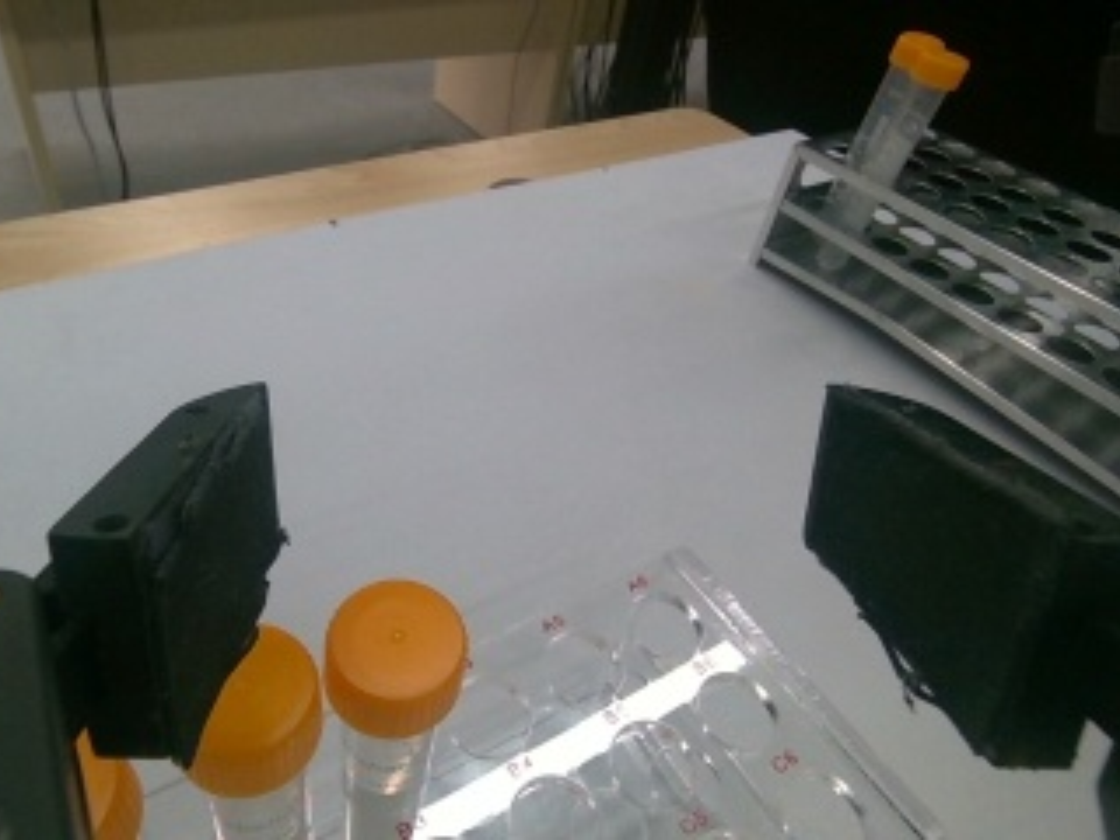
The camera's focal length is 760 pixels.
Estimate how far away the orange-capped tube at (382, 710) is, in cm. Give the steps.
True span ≈ 1.7 cm
Edge pixels: (334, 710), (449, 710)
Span in pixels = 449 - 334 = 115 px
Distance from the camera = focal length * true span / span in pixels = 760 * 1.7 / 115 = 11.2 cm
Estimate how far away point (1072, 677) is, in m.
0.07
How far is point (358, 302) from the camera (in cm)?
37.6
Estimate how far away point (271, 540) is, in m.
0.10
